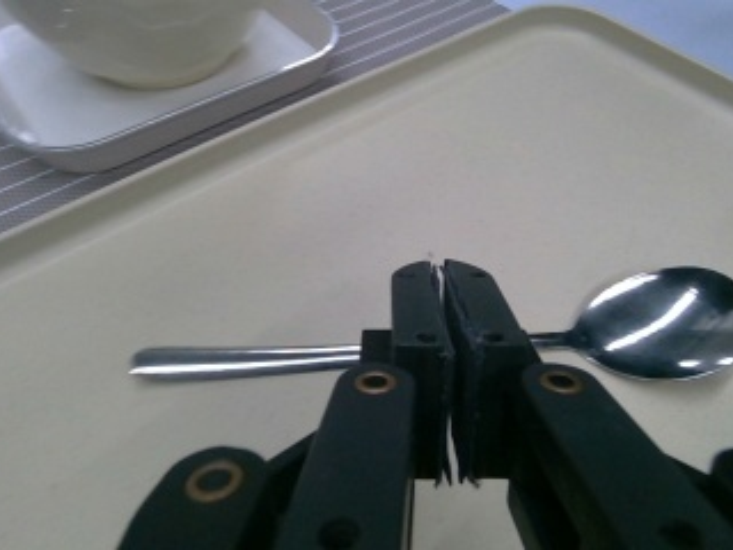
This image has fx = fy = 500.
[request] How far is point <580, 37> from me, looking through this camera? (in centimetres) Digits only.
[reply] 26.7
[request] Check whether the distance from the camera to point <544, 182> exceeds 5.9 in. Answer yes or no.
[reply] yes
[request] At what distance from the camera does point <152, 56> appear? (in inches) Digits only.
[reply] 8.1
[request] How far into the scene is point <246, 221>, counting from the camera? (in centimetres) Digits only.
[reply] 18.7
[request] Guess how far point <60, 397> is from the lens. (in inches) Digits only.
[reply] 5.8
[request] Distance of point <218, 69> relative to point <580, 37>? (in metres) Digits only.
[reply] 0.193
